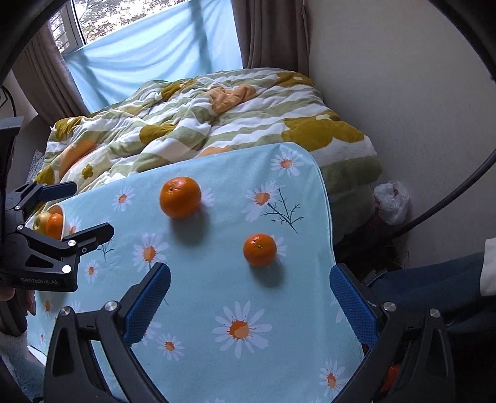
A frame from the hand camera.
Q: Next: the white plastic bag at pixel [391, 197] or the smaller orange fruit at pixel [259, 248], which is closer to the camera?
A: The smaller orange fruit
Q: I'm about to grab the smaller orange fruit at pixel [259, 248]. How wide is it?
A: 3.6 cm
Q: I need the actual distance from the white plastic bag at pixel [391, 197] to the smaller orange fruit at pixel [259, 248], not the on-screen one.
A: 59.3 cm
